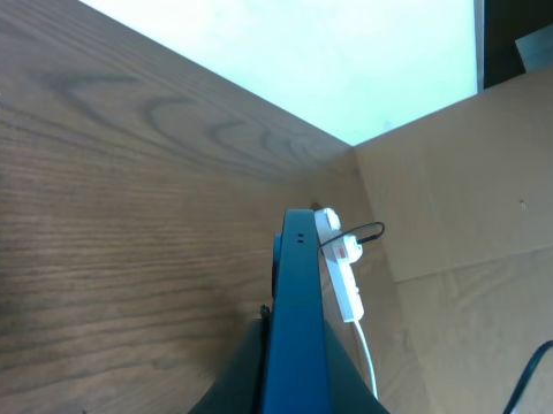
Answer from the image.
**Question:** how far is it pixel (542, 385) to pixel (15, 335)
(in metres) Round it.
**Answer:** 1.05 m.

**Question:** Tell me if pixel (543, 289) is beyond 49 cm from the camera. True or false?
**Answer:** True.

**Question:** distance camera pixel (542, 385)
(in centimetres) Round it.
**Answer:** 84 cm.

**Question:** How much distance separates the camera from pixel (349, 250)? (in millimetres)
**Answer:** 646 mm.

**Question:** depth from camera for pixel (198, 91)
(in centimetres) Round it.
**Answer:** 49 cm.

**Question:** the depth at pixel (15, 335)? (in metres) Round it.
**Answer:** 0.23 m.

